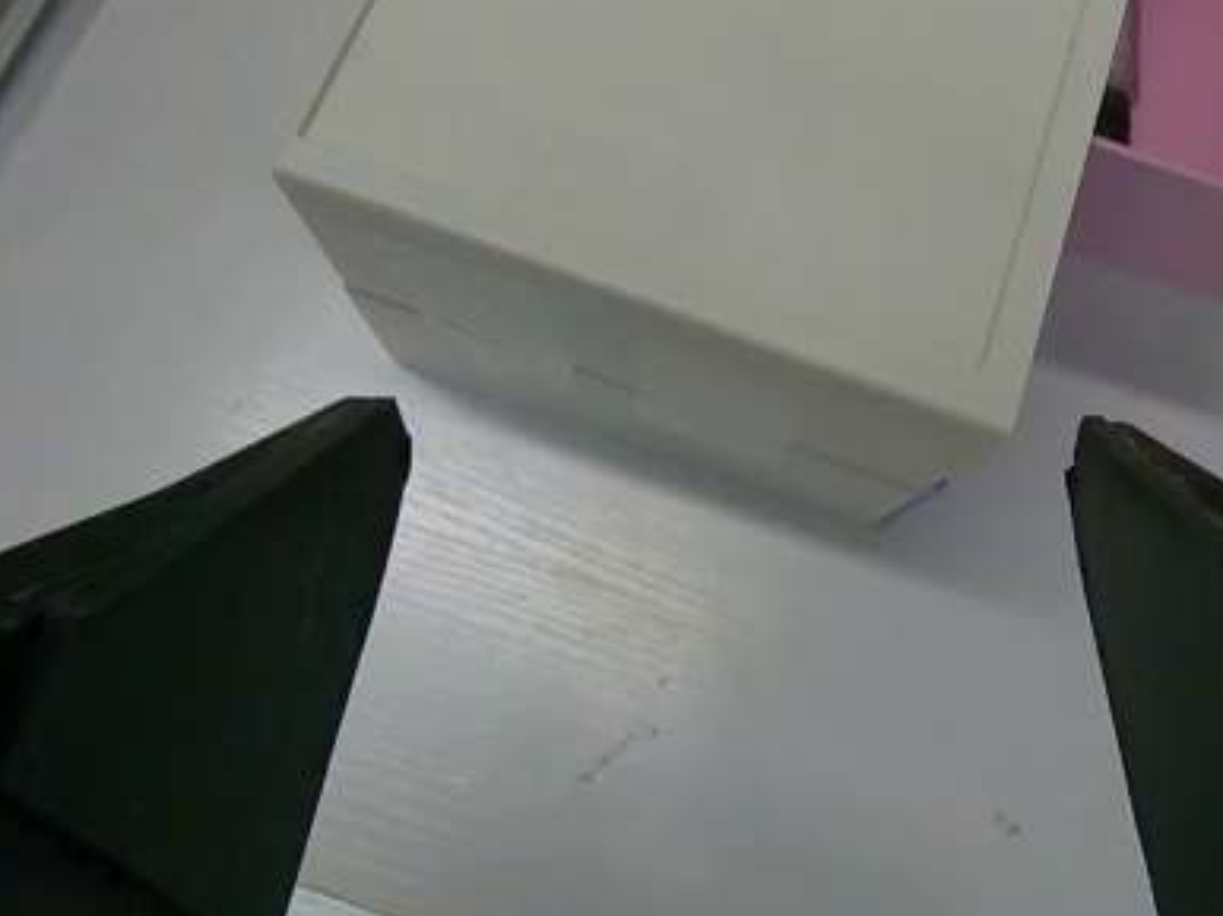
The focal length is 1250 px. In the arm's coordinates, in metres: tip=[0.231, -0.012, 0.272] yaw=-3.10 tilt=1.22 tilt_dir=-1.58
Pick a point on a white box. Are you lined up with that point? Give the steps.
White box: pixel (749, 7)
Where the gripper would land, going straight down: (646, 624)
Gap right in the picture: about 0.011 m
Gap up in the picture: about 0.126 m
Picture right, in the arm's axes = (cos(yaw), sin(yaw)) = (cos(-3.10), sin(-3.10)) = (-0.999, -0.042)
Picture up, in the arm's axes = (-sin(yaw), cos(yaw)) = (0.042, -0.999)
Move = gap right * picture right + gap up * picture up = 0.011 * (-0.999, -0.042) + 0.126 * (0.042, -0.999) = (-0.006, -0.126) m
Target = tip + move = (0.231, -0.012) + (-0.006, -0.126) = (0.225, -0.138) m
Length of the move = sqrt((-0.006)^2 + (-0.126)^2) = 0.126 m
Lined up (within 0.02 m)? 0.126 >= 0.02, so no
